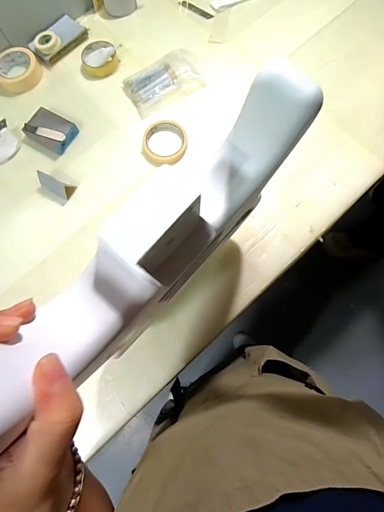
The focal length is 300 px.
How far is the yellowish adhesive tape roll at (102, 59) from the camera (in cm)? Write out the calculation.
Endpoints: (100, 40), (100, 79)
True span: about 8.9 cm
Apparent span = 79 - 40 = 39 px
Depth = focal length * true span / apparent span = 300 * 8.9 / 39 = 68.5 cm
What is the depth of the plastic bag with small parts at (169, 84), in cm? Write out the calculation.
Endpoints: (128, 98), (194, 63)
True span: about 16.4 cm
Apparent span = sqrt((194 - 128)^2 + (98 - 63)^2) = 75 px
Depth = focal length * true span / apparent span = 300 * 16.4 / 75 = 65.6 cm
